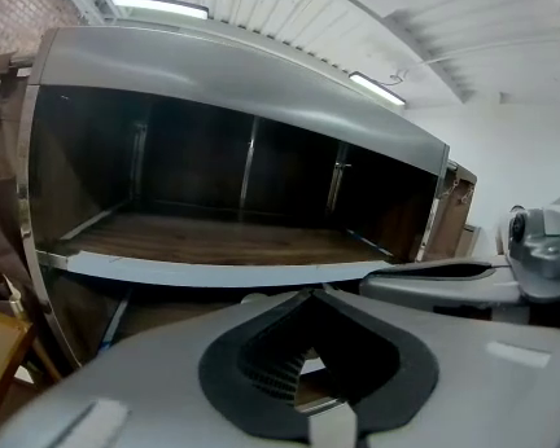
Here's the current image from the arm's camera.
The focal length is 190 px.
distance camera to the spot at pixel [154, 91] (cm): 16.8
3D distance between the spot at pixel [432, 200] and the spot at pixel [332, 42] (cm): 317.0
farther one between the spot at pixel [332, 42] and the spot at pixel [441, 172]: spot at pixel [332, 42]
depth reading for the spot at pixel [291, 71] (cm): 19.7
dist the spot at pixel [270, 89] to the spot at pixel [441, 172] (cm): 40.5
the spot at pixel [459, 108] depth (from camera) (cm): 223.7
